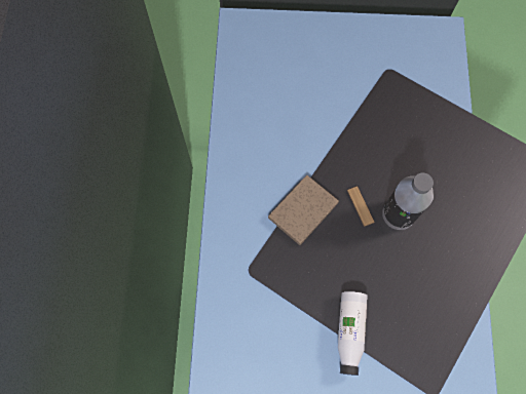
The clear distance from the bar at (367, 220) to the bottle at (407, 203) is 0.02 metres.
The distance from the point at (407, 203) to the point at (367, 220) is 0.12 metres.
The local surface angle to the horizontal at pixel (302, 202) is 0 deg.
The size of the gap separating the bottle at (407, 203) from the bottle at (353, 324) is 0.14 metres.
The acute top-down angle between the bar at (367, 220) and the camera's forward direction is 22 deg.
